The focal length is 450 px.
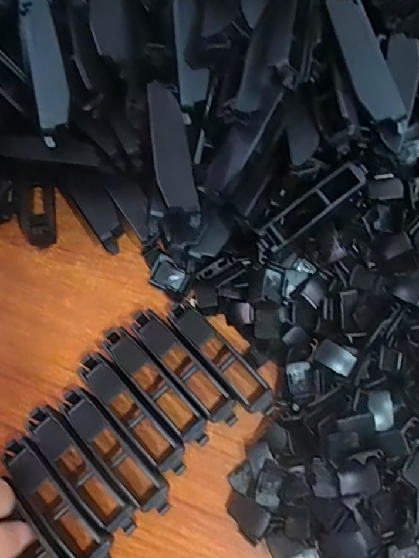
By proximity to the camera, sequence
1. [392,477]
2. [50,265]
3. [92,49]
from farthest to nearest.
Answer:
1. [50,265]
2. [92,49]
3. [392,477]

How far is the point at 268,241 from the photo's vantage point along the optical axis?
237 millimetres

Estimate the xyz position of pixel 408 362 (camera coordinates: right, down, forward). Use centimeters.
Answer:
(10.2, 4.3, 23.1)

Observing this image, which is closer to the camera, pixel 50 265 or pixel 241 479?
pixel 241 479

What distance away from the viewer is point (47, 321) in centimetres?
26.0

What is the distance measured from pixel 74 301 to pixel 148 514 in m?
0.122

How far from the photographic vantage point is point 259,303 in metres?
0.242

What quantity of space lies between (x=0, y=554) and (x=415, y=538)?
0.188m

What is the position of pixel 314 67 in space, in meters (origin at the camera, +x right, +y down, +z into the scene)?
(0.055, -0.110, 0.235)

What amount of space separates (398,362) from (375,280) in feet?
0.144

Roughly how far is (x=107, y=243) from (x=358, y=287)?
0.466 ft

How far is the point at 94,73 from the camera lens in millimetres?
246

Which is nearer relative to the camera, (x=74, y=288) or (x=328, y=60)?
(x=328, y=60)

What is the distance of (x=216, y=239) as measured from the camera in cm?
25.9

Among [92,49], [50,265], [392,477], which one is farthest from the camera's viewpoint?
[50,265]

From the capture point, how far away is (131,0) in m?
0.241

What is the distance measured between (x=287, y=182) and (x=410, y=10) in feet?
0.380

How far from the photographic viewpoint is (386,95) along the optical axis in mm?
235

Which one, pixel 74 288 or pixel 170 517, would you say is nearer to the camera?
pixel 170 517

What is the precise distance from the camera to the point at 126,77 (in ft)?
0.798

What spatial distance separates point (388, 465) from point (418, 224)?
0.127 meters

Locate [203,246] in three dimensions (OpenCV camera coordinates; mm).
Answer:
(-3, -18, 256)

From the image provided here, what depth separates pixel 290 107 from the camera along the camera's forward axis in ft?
0.776
